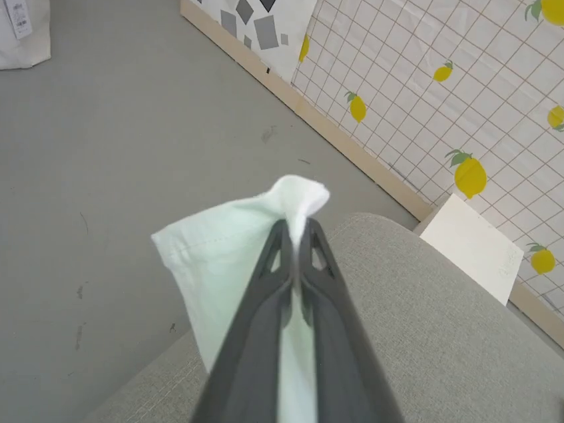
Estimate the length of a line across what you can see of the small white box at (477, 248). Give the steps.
Real size: about 22.9 cm
Edge pixels: (433, 212), (514, 278)
Size in pixels = sqrt((514 - 433)^2 + (278 - 212)^2) = 104 px
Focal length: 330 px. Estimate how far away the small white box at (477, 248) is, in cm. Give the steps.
Distance from the camera = focal length * real size / size in pixels = 330 * 22.9 / 104 = 72.7 cm
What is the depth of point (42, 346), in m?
0.544
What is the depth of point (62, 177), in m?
0.747
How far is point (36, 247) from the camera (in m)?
0.637
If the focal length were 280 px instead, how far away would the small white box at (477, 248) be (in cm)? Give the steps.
Distance from the camera = focal length * real size / size in pixels = 280 * 22.9 / 104 = 61.7 cm
